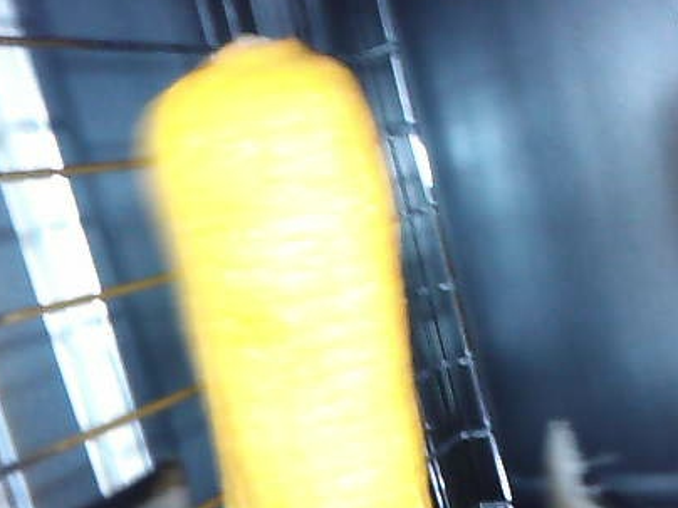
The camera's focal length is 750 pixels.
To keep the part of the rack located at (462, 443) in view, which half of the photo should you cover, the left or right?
Left

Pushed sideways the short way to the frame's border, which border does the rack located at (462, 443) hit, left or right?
Right

